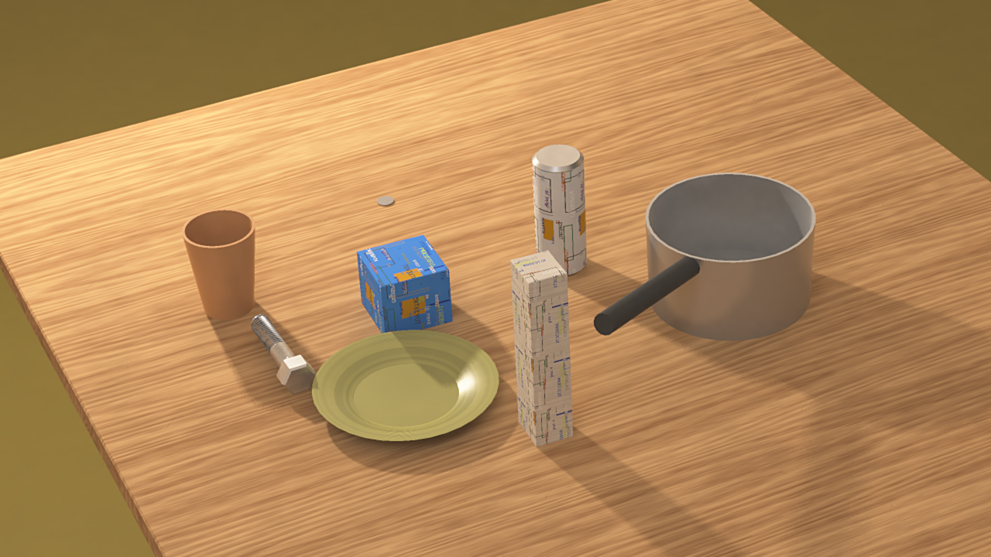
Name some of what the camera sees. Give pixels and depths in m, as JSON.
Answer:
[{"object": "plate", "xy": [405, 385], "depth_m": 2.171}, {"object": "can", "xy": [560, 205], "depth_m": 2.271}]

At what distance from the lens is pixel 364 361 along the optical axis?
219.7 cm

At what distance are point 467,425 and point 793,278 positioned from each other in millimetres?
360

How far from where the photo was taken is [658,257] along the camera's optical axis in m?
2.211

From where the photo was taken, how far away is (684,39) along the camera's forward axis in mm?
2756

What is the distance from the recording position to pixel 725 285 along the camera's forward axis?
217.7cm

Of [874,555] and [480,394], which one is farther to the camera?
[480,394]

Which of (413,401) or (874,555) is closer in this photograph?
(874,555)

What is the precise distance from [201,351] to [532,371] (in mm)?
388

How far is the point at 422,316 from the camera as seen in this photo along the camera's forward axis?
2.247 meters

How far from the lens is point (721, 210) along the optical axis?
7.617ft

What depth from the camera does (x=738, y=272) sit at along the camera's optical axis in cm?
216.7

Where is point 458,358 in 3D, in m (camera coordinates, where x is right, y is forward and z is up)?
(-0.036, 2.192, -0.079)

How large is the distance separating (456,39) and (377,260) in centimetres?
237.3

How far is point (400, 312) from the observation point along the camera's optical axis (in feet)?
7.328

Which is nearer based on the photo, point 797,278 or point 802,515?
point 802,515

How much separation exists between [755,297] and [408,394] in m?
0.354

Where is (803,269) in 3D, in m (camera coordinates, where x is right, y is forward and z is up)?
(0.305, 2.208, 0.009)
